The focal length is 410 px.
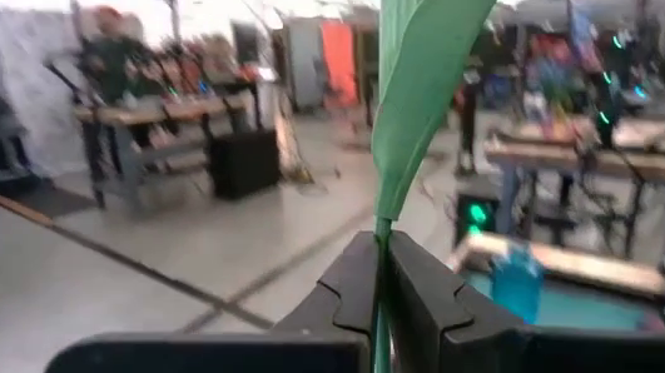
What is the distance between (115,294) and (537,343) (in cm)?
259.2

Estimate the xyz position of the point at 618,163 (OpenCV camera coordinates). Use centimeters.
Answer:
(96.6, -7.9, 132.8)

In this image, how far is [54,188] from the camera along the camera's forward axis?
4.085 metres

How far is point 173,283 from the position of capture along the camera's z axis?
235.0 centimetres

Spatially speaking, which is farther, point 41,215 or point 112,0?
point 112,0

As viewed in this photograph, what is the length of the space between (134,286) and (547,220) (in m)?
2.489

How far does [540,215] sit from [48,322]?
9.101 feet

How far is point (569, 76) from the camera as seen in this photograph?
1721 millimetres

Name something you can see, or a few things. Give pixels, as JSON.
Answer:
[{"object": "long leaf", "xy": [425, 66]}]

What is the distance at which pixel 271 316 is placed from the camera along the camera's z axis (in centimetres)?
201.5

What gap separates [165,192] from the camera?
3928mm

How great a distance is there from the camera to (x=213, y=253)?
8.875 feet

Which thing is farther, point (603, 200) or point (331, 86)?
point (331, 86)

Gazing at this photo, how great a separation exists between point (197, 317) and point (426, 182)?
2536mm

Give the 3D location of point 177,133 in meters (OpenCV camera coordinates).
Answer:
(-1.401, -0.483, 3.708)

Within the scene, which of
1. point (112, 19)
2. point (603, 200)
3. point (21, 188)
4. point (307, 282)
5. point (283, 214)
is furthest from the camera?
point (21, 188)

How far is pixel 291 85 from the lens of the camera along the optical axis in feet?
17.261

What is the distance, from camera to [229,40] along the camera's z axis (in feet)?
13.916
